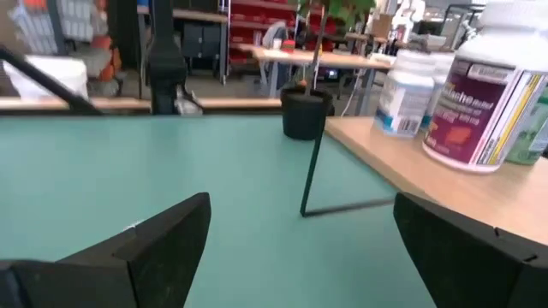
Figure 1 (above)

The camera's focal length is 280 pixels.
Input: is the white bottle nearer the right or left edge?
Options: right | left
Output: right
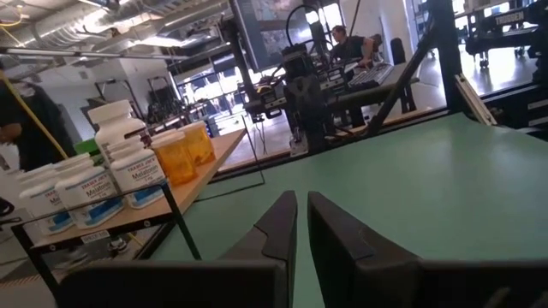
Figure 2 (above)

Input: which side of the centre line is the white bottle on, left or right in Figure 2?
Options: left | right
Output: left
